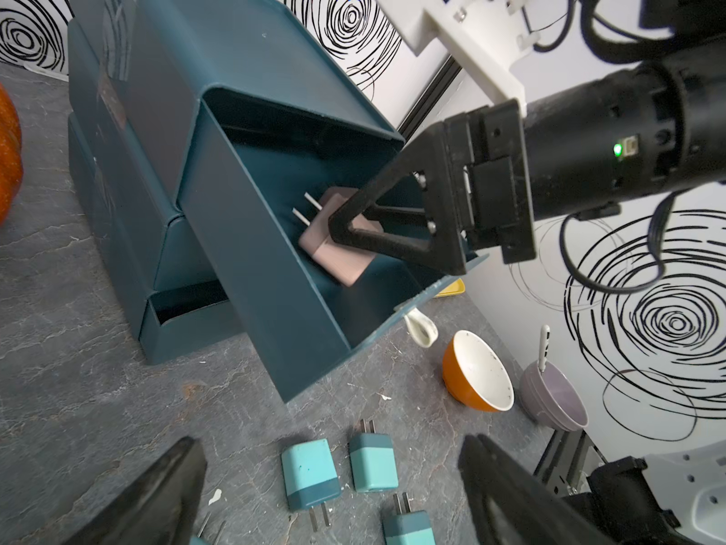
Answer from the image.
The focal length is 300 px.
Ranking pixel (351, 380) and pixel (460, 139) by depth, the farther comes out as pixel (351, 380).
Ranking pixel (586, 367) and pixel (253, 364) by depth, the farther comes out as pixel (586, 367).
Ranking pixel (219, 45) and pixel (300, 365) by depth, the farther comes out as pixel (219, 45).
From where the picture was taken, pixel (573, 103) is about 6 inches away.
